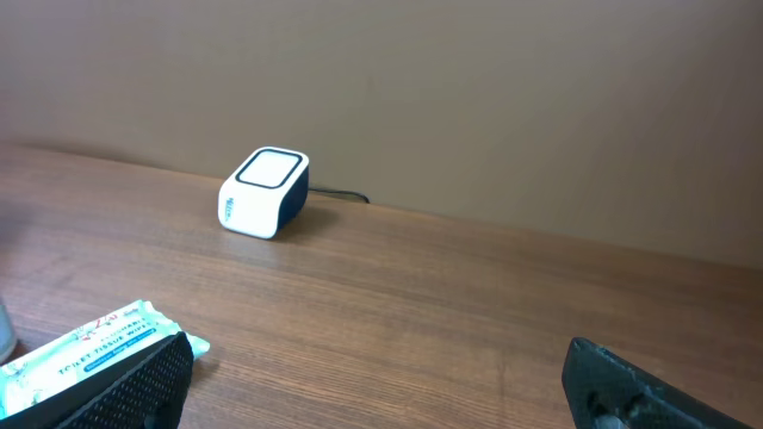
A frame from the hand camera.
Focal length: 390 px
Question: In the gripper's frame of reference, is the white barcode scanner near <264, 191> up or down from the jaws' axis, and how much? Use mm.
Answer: down 109

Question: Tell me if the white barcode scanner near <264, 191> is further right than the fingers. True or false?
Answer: False.

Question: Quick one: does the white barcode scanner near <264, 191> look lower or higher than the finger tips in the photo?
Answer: Higher.

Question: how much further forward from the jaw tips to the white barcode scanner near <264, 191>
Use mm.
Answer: 389

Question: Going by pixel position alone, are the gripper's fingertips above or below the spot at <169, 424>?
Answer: Above.

